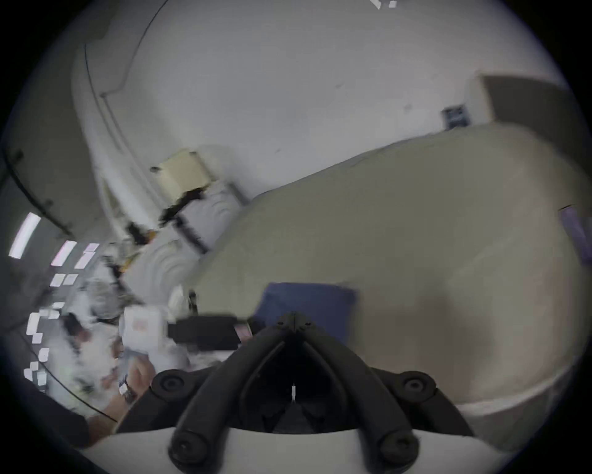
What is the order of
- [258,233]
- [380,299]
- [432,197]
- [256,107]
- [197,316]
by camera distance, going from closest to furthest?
[197,316] → [380,299] → [432,197] → [258,233] → [256,107]

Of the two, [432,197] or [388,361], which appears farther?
[432,197]

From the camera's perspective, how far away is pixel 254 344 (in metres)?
0.071

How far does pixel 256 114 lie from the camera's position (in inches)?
42.34

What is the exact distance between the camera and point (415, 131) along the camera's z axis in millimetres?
781

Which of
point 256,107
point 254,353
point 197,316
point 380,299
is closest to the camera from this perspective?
point 254,353

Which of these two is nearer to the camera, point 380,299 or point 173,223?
point 380,299

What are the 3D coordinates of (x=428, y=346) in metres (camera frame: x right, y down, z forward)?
(0.189, 0.156, 0.171)

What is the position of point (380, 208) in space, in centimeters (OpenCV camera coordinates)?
(24.6, -8.5, 47.1)

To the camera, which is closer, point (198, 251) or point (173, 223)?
point (173, 223)

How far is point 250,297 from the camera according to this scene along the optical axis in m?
0.487

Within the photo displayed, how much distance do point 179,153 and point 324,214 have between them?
156.5 cm

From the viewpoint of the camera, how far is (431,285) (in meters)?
0.234

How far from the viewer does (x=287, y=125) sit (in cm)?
107.2

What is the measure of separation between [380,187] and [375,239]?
0.867 feet

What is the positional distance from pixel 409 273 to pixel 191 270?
1192 millimetres

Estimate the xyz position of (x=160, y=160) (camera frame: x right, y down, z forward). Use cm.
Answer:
(-183.9, -104.1, 176.3)

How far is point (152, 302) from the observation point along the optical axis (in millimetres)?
809

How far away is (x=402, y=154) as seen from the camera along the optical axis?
2.225 feet

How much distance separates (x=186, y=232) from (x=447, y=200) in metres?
1.496

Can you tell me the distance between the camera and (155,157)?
5.240 ft

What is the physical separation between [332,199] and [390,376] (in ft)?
2.197

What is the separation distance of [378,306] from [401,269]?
87 mm
